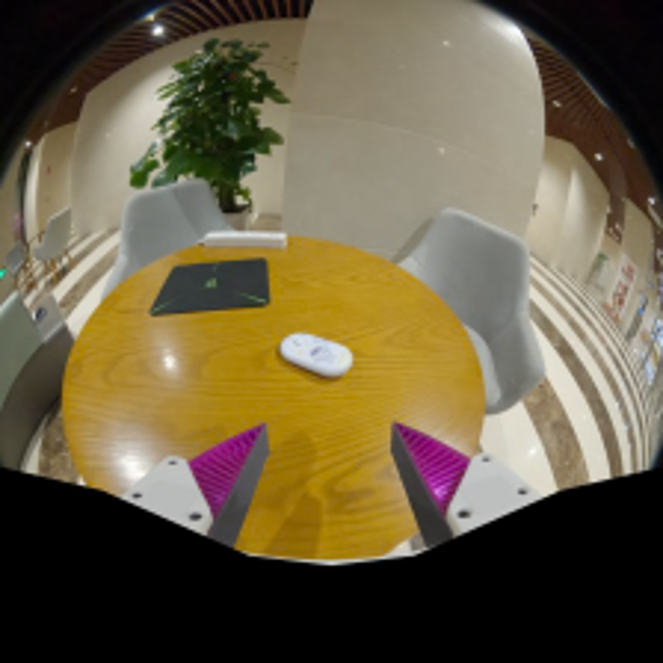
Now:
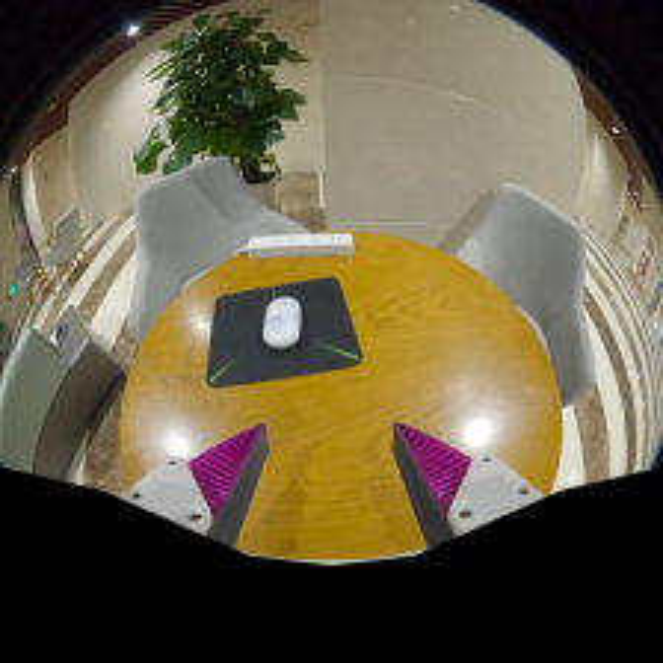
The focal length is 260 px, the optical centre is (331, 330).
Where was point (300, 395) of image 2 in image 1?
[213, 321]
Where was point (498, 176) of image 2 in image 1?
[441, 203]
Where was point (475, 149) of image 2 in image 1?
[417, 178]
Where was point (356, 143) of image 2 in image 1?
[310, 173]
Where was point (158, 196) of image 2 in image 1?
[145, 204]
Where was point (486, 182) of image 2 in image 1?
[429, 209]
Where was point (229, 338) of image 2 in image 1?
[173, 289]
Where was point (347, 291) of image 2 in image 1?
[272, 267]
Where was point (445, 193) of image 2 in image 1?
[388, 220]
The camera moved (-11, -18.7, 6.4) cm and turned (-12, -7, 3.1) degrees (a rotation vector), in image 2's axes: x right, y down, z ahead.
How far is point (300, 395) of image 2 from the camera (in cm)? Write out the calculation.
Same point in image 1: (213, 321)
Lens distortion: too large to triangulate
Depth ~ 36.1 cm
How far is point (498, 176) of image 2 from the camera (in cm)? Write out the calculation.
Same point in image 1: (441, 203)
Lens distortion: too large to triangulate
Depth ~ 78.8 cm
